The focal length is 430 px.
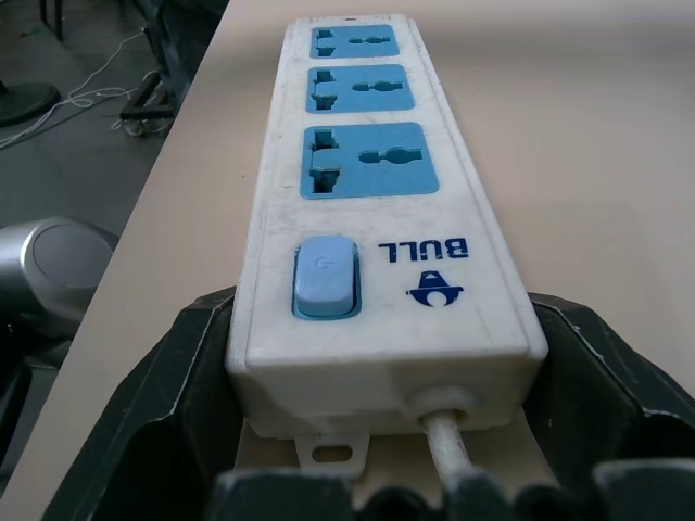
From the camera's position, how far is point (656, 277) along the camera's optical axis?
0.124 metres

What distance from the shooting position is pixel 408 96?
0.132 m

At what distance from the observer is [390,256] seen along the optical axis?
0.085 meters

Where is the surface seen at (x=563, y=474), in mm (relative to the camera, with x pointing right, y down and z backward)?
(37, 36, -70)

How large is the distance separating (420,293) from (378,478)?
4.1 cm

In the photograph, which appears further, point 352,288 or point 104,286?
point 104,286

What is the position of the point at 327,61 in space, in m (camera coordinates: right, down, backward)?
(-0.005, -0.071, -0.153)

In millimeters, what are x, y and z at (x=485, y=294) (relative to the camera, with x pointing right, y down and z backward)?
(26, 6, -78)

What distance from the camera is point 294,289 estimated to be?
8.0 centimetres

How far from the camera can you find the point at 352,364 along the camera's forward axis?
0.071 m

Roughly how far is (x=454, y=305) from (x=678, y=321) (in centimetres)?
7.9

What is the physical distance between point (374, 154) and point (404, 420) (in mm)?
66

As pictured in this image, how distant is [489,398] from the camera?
0.078 meters

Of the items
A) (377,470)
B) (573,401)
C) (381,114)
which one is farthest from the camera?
(381,114)

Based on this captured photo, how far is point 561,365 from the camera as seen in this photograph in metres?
0.070

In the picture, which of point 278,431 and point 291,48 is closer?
point 278,431

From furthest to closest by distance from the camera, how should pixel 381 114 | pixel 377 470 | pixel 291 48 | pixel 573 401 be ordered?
1. pixel 291 48
2. pixel 381 114
3. pixel 377 470
4. pixel 573 401

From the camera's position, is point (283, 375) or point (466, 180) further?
point (466, 180)

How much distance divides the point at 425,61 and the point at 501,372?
118 millimetres

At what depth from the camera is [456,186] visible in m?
0.100

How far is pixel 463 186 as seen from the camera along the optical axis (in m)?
0.100
